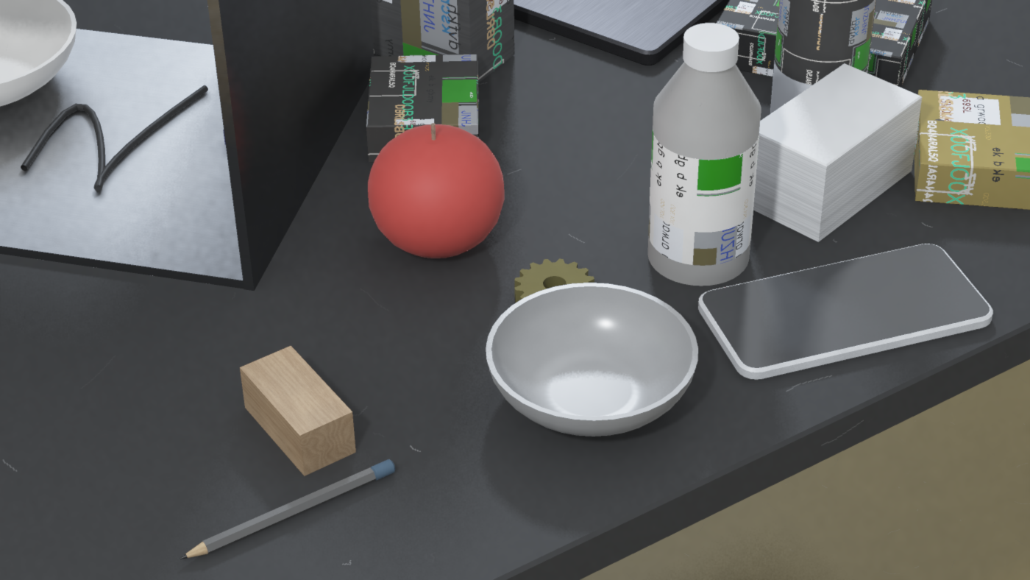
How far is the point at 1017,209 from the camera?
1.180 metres

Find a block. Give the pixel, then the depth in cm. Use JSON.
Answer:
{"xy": [298, 410], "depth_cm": 100.2}

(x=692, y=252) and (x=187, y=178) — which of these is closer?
(x=692, y=252)

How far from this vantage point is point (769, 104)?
1.274m

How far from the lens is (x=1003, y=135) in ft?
3.907

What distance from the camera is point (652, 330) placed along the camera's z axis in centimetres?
106.6

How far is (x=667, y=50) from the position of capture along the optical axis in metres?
1.318

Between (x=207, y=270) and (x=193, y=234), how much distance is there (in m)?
0.038

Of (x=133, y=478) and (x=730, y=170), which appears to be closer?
(x=133, y=478)

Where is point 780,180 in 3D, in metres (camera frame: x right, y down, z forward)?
(0.159, -0.065, 1.152)

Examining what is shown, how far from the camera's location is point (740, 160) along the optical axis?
3.531 ft

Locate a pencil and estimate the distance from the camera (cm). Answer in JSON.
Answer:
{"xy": [292, 509], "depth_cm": 97.7}

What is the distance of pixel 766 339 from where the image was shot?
3.521 ft

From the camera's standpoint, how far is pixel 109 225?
116.7 centimetres

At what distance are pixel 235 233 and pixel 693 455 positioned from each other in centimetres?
32.4

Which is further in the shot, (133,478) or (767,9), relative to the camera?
(767,9)

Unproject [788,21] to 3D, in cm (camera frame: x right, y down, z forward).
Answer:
(17.1, -16.8, 120.5)

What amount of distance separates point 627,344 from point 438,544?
0.176 m

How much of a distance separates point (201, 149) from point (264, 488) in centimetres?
30.9
